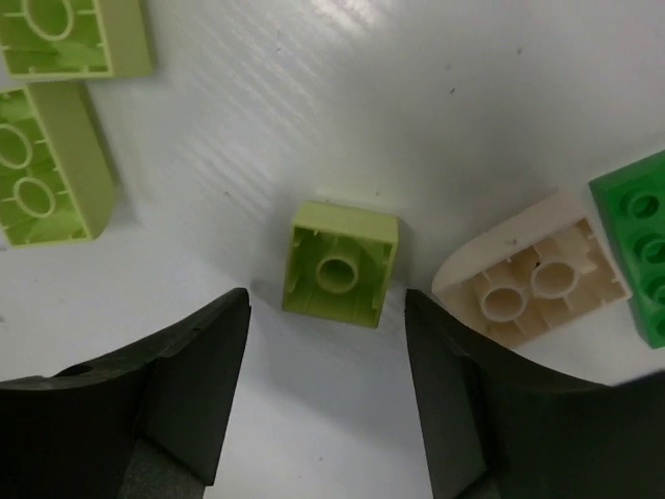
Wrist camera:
Q: 2.3 inches: is the small yellow-green plastic brick at 343,248 wider than that? Answer yes or no.
A: No
